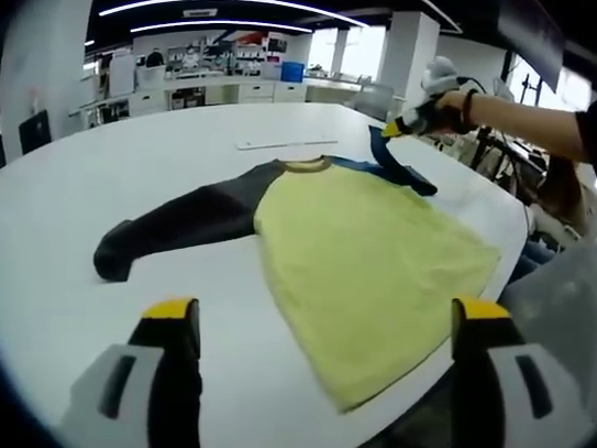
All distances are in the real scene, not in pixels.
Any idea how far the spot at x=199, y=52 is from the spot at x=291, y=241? Straight line: 6.38 m.
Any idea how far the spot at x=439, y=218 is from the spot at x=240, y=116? Straight line: 0.78 m.
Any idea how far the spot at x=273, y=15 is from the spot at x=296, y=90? Straight line: 4.52 m.
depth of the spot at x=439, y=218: It's 0.38 m away.
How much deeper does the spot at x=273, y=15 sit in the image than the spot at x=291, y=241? The spot at x=273, y=15 is farther by 4.02 m.
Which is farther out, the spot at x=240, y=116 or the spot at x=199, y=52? That's the spot at x=199, y=52.
